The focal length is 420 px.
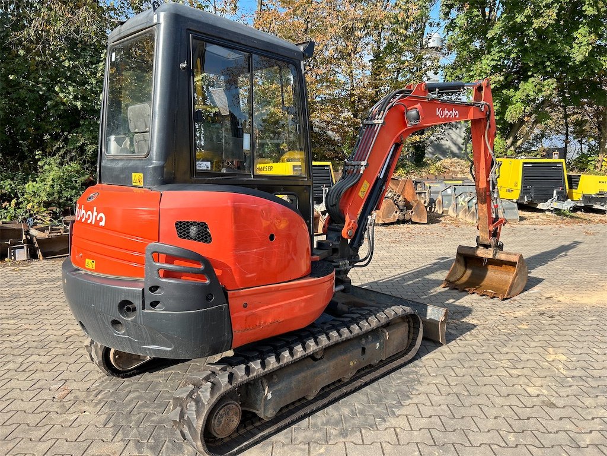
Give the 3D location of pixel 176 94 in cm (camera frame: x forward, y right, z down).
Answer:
(277, -83, -87)

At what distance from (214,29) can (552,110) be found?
81.7 feet

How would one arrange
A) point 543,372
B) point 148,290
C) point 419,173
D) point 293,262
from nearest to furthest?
point 148,290 → point 293,262 → point 543,372 → point 419,173

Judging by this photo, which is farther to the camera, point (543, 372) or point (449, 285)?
point (449, 285)

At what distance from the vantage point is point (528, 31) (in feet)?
56.6

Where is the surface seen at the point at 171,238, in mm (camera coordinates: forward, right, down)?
(2584, -803, 63)

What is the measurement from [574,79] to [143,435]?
22.1 m

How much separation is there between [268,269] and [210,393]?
871 millimetres

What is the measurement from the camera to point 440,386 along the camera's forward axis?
12.0 ft

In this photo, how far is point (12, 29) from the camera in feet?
34.6

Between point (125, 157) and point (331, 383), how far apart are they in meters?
2.45

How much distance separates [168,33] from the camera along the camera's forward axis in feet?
8.93

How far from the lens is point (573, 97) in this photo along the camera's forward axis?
19781 mm

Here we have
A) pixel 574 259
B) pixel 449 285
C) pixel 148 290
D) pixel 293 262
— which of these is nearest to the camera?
pixel 148 290

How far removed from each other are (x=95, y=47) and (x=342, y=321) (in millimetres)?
10902

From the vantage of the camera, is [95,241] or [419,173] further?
[419,173]

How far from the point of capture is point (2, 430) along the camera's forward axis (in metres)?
3.07

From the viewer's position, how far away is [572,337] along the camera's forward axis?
474 cm

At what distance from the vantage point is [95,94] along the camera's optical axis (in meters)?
11.0

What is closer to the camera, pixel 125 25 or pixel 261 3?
pixel 125 25

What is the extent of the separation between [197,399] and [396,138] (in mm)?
3229

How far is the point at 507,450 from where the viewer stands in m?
2.85

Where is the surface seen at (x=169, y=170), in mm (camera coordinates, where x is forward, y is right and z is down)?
(2756, -871, -371)
